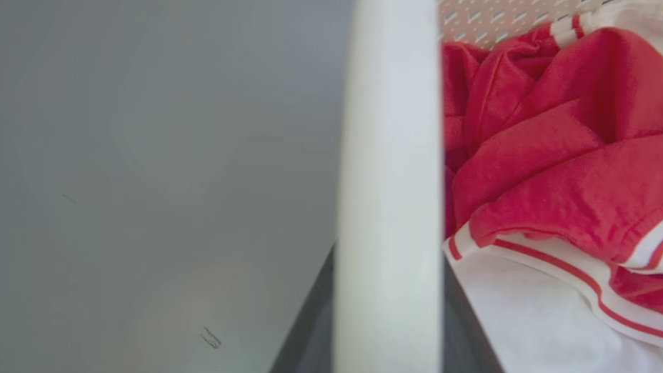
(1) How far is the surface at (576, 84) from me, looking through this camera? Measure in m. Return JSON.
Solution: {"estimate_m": 0.143}
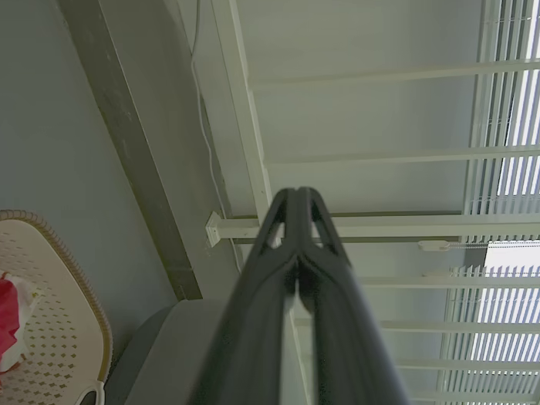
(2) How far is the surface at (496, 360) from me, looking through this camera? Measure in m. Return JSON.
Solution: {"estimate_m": 1.241}
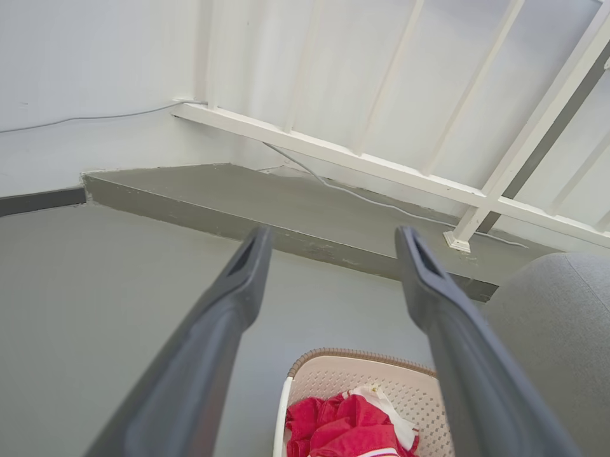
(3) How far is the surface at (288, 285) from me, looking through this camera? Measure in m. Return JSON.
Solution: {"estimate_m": 0.721}
